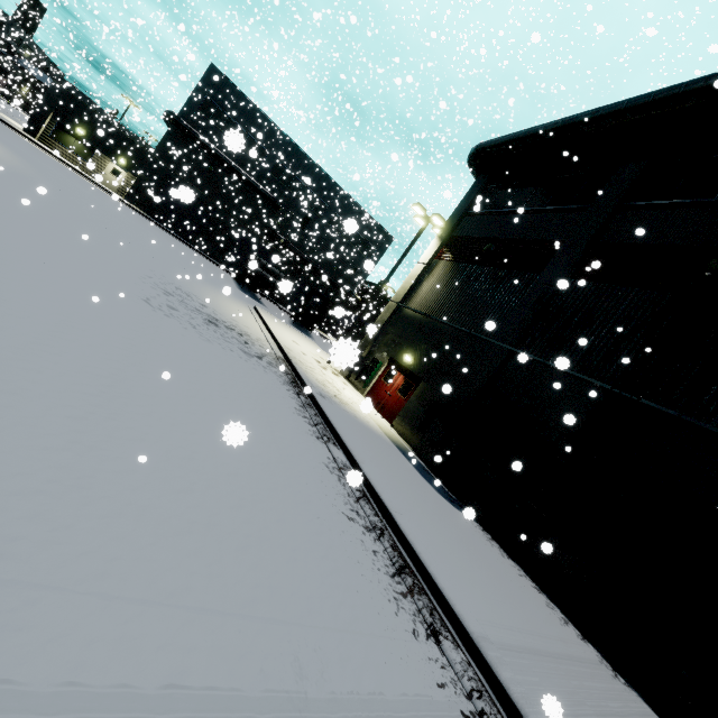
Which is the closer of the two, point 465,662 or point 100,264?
point 465,662

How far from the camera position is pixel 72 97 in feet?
99.9

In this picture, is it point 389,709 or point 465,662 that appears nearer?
point 389,709

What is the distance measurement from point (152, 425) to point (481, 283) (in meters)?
13.7

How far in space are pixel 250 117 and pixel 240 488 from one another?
4128 cm

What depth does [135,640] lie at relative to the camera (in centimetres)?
239

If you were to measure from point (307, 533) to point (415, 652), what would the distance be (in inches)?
70.7

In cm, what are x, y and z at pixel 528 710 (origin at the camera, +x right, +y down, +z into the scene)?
(183, 379, 387)

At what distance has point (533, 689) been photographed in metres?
4.36

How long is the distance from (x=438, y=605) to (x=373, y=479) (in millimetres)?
2643

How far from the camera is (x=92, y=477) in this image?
336cm

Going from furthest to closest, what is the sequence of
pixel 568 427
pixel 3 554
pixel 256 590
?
pixel 568 427 > pixel 256 590 > pixel 3 554

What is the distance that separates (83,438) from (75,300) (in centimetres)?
436

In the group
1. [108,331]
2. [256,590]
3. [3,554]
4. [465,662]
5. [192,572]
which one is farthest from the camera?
[108,331]

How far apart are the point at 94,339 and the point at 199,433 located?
2.48m

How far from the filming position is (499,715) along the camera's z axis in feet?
12.7

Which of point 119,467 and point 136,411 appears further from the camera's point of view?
point 136,411

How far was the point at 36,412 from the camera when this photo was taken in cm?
364

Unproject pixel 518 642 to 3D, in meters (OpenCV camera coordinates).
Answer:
(2.31, 4.10, 5.20)

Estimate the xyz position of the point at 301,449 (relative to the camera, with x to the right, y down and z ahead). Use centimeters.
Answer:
(-116, 182, 723)

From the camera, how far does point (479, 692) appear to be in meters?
3.98

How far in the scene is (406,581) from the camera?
515 centimetres

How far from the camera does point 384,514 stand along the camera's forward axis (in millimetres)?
6617
